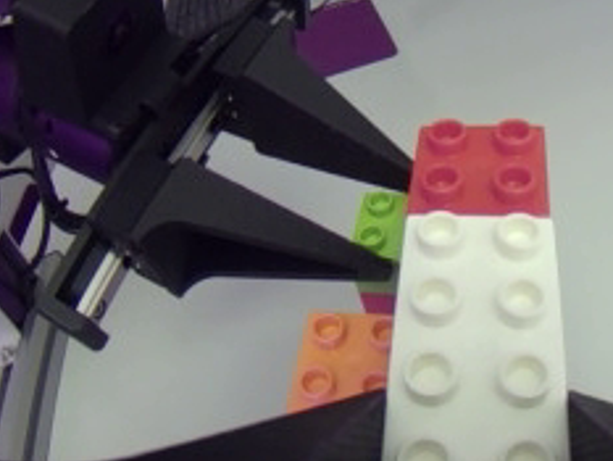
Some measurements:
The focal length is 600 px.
**Question:** Is point (374, 457) farther from the camera than point (232, 280), or is it the other way around?
1: point (232, 280)
2: point (374, 457)
**Answer:** 1: point (232, 280)

**Question:** Looking at this photo, would you say point (551, 122) is nearer to the camera than point (167, 193)?
1: No
2: Yes
**Answer:** 1: No

**Question:** What's the camera depth reading for point (527, 446)?
1: 8.5 centimeters
2: 2.4 centimeters
3: 4.5 centimeters
4: 15.9 centimeters
**Answer:** 1: 8.5 centimeters

**Question:** camera to point (535, 248) longer than camera to point (580, 354)?
1: Yes
2: No
**Answer:** 2: No

